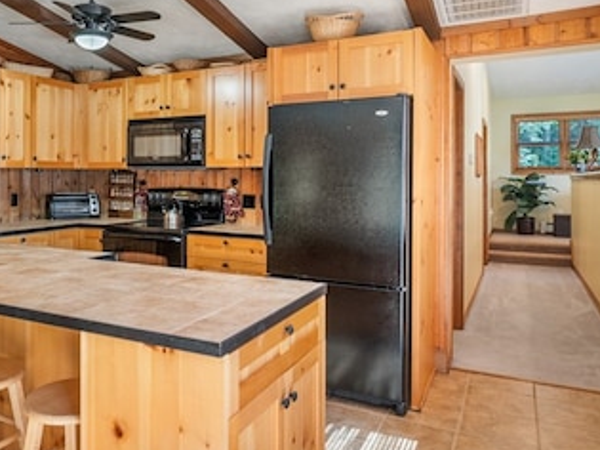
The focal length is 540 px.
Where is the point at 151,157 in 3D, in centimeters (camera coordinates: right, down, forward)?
(-126, -57, 434)

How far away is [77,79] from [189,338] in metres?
4.11

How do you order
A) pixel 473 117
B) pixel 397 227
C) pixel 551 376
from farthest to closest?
pixel 473 117
pixel 551 376
pixel 397 227

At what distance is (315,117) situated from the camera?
3.21 metres

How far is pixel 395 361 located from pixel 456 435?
1.45 feet

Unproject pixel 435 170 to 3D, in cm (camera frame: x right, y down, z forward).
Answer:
(83, -37, 371)

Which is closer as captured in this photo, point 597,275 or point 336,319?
point 336,319

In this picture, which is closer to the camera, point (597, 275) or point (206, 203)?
point (206, 203)

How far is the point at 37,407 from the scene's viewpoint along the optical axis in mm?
1561

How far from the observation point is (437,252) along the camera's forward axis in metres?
3.79

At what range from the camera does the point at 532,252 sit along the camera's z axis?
8.82m

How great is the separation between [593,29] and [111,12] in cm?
288

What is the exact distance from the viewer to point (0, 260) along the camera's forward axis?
2.10 meters

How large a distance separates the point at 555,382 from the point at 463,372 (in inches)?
20.3

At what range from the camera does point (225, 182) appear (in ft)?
15.0

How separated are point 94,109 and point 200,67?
1.11 meters

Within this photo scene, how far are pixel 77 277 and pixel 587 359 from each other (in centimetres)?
385

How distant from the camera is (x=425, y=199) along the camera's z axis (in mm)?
3429

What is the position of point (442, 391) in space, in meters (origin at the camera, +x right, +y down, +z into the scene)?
(0.81, 1.00, 3.62)

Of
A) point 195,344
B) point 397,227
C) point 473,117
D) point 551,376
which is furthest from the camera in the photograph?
point 473,117

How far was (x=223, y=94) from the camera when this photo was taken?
13.5 feet

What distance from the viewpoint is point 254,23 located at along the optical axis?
11.9ft

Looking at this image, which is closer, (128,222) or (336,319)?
(336,319)
